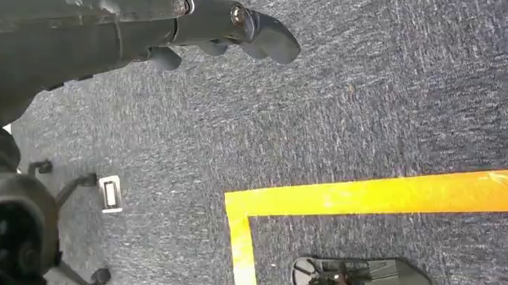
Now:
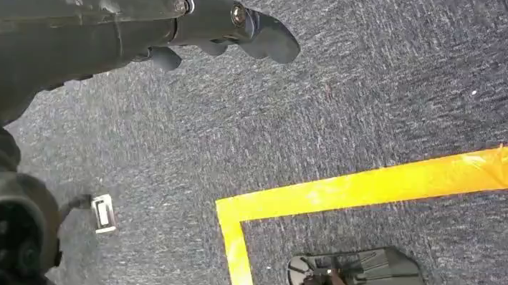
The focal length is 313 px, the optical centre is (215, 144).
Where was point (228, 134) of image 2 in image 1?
[243, 127]
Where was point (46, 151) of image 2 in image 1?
[58, 127]
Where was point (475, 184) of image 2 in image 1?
[501, 204]
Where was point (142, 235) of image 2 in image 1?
[148, 219]
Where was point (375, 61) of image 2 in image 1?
[406, 65]
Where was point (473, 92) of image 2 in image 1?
out of view
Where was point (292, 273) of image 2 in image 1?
[297, 273]
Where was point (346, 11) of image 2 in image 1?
[380, 8]
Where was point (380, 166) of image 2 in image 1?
[400, 175]
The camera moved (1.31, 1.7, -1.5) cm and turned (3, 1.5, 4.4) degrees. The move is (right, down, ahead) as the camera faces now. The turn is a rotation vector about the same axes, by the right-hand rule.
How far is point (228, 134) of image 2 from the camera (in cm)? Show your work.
Same point in image 1: (243, 127)
Lens distortion: small
Without the rotation = (243, 127) rotated by (-3, -1.5, -4.4) degrees = (234, 142)
Shift in y = 142 - 134 = 8 px, too small to triangulate
Estimated depth: about 72.5 cm
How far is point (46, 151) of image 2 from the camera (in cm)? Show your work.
Same point in image 1: (58, 127)
Lens distortion: small
Without the rotation = (58, 127) rotated by (-3, -1.5, -4.4) degrees = (47, 156)
Shift in y = 156 - 151 = 5 px, too small to triangulate
Estimated depth: about 126.2 cm
